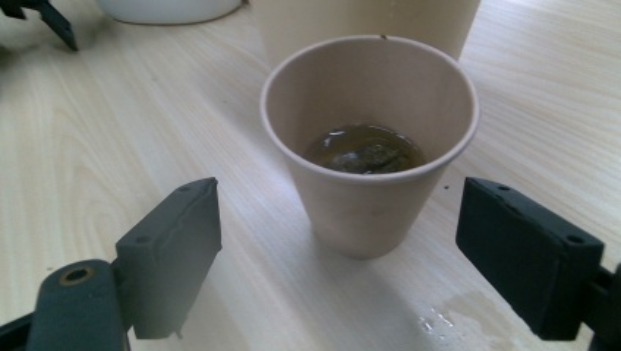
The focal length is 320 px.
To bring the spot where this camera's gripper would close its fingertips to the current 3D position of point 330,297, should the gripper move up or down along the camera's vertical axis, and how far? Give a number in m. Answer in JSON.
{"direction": "down", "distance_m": 0.051}

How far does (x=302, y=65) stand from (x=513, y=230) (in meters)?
0.09

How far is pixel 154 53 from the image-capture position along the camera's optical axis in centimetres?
30.1

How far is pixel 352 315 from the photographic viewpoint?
0.469ft

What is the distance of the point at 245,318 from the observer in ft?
0.48

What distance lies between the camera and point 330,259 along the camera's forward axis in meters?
0.16

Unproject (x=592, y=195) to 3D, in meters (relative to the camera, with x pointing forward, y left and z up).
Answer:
(0.166, -0.148, -0.011)

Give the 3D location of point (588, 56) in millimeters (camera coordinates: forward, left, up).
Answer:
(232, -204, 87)

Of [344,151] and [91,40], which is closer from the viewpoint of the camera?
[344,151]

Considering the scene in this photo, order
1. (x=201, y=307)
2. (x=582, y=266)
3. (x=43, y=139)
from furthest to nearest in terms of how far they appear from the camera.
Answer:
(x=43, y=139)
(x=201, y=307)
(x=582, y=266)

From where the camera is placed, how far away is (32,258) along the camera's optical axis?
7.03 inches

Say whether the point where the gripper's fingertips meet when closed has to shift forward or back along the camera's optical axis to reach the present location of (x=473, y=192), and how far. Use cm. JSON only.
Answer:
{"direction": "back", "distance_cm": 2.2}

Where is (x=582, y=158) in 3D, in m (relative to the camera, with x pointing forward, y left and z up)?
(0.180, -0.155, 0.009)

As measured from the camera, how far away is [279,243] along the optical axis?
0.552 ft

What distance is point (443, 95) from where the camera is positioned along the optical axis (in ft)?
0.40

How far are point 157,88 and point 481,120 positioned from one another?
0.817 ft

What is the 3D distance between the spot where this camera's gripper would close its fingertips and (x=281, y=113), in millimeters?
39

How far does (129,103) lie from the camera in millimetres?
257

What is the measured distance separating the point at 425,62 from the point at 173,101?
20.1 cm

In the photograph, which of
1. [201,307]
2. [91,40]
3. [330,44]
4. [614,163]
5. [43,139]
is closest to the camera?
[330,44]

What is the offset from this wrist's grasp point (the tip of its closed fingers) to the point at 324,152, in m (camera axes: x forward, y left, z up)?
(0.039, 0.002, 0.017)

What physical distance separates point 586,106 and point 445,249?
145mm

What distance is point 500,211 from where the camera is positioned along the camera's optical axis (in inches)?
3.17

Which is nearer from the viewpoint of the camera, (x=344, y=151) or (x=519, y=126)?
(x=344, y=151)

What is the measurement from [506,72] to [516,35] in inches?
2.07

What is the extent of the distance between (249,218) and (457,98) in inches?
4.75

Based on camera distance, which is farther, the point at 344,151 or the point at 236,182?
the point at 236,182
